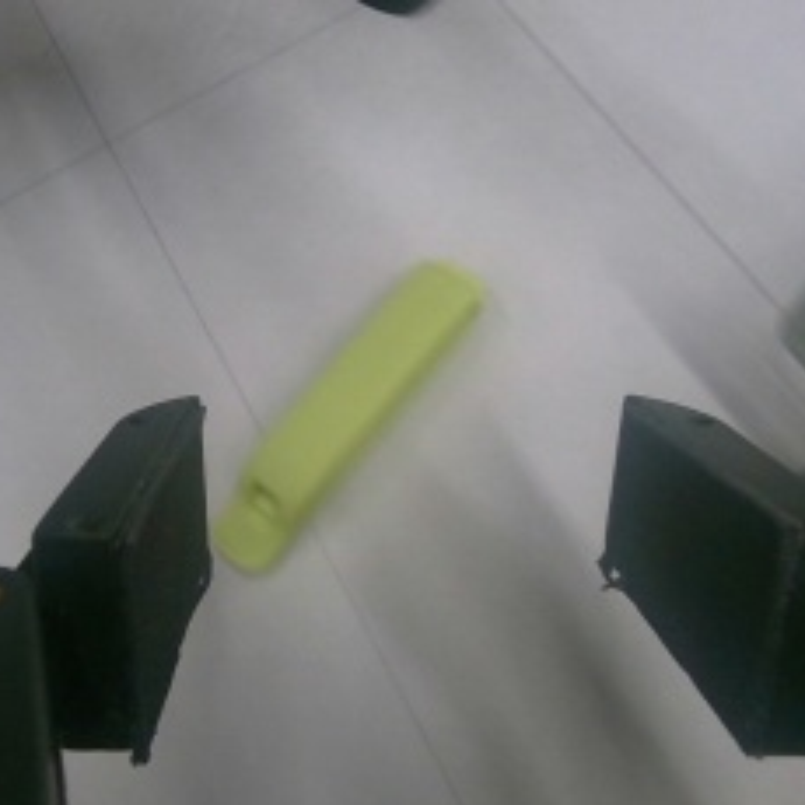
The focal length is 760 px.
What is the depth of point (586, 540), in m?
0.128
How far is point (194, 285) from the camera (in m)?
0.158
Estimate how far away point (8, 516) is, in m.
0.148
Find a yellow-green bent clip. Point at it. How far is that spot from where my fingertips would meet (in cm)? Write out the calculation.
Where the fingertips would meet: pixel (398, 463), depth ≈ 11.2 cm
Yellow-green bent clip: pixel (348, 407), depth ≈ 13.2 cm
Ahead = object depth − fingertip depth = 13.2 − 11.2 = 2.0 cm
Right of the fingertips ≈ -0.7 cm
Down from the fingertips ≈ -0.8 cm
Straight-line distance = √(ahead² + right² + down²) = √(2.0² + (-0.7)² + (-0.8)²) = 2.3 cm
